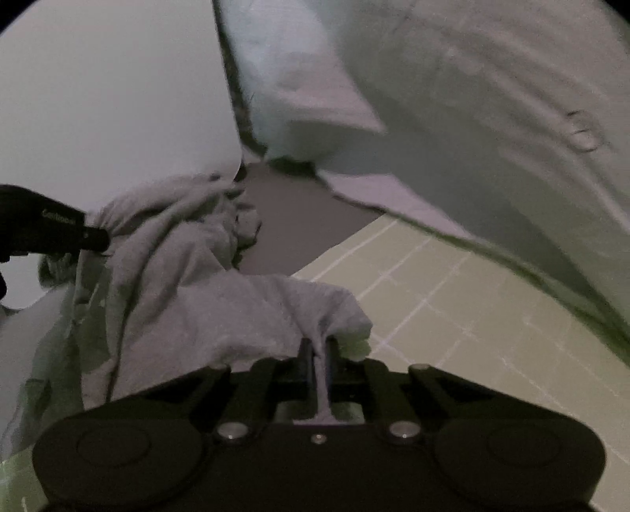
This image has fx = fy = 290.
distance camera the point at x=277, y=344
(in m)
0.145 metres.
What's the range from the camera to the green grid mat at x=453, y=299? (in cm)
18.5 centimetres.
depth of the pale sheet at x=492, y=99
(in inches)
5.3 inches.
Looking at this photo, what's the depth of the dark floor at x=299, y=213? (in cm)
26.2 centimetres.
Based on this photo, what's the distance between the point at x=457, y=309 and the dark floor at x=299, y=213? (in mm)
158 millimetres.
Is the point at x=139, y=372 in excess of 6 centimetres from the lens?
Yes.
